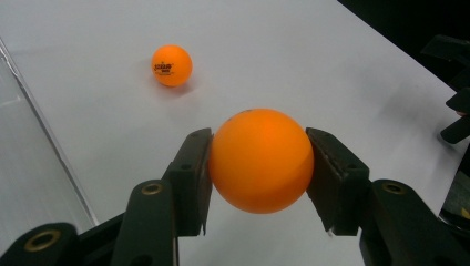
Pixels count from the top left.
The orange ball @ (172, 63) lies at roughly 9 in from the camera.
